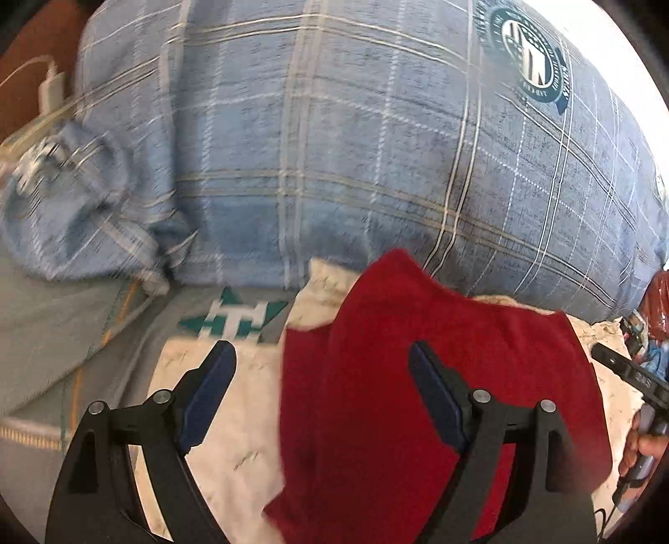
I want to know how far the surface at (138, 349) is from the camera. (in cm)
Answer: 18 centimetres
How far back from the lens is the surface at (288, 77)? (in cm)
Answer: 17 centimetres
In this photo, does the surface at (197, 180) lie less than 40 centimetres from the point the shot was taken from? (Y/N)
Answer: Y
